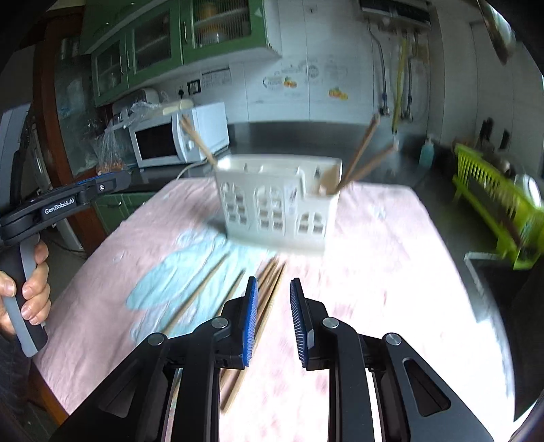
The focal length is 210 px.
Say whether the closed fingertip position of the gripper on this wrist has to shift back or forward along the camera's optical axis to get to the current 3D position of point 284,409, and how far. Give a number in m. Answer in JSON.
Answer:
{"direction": "forward", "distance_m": 0.033}

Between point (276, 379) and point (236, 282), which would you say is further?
point (236, 282)

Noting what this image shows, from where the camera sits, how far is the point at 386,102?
0.788 meters

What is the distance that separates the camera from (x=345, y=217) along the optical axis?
42.8cm

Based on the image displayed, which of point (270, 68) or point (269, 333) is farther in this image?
point (270, 68)

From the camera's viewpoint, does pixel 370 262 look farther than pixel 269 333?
Yes

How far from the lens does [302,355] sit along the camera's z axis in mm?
72

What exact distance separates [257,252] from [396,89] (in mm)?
1047

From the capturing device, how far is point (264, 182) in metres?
0.288

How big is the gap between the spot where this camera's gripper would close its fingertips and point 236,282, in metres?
0.195

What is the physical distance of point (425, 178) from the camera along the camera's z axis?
65.1 centimetres

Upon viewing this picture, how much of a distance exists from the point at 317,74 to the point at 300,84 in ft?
0.347

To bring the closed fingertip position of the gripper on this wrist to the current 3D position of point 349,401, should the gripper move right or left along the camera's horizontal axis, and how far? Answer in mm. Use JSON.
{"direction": "right", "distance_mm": 20}

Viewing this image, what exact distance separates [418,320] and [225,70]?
1.270 m

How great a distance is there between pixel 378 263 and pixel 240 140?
1.027m

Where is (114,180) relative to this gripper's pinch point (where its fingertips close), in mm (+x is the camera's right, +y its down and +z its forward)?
(-156, -87, 31)

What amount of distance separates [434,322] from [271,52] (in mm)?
1038

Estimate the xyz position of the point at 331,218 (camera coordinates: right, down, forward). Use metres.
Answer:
(0.090, -0.019, 0.303)

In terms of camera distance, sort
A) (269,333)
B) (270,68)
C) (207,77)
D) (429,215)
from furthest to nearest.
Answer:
(207,77) > (270,68) > (429,215) > (269,333)

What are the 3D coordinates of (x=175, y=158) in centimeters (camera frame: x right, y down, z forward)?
(-44.3, -33.9, 86.0)

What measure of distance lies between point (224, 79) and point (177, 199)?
2.661 feet

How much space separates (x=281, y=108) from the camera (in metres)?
0.960

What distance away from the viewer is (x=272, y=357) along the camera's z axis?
0.708 ft

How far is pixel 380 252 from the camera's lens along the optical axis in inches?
13.26

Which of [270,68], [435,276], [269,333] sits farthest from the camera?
[270,68]

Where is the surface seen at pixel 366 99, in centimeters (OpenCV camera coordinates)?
(47.7, -66.5, 82.4)

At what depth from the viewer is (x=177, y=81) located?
36.40 inches
